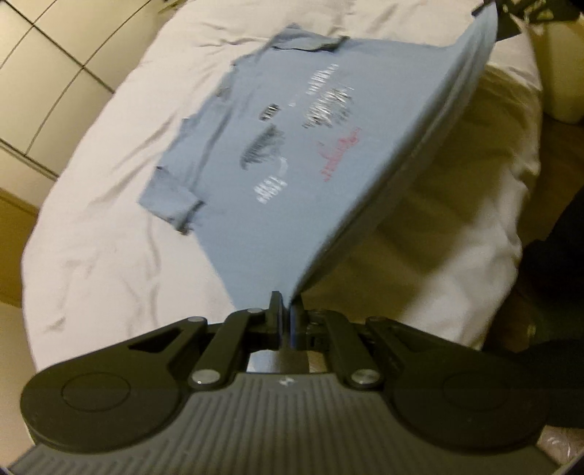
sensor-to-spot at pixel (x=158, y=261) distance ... 41.1 cm.
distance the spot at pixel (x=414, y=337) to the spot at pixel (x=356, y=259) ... 18.6 cm.
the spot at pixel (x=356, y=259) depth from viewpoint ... 26.4 cm.
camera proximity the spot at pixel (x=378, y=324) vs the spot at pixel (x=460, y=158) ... The spot at pixel (x=378, y=324).
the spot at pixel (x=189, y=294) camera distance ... 35.6 cm.
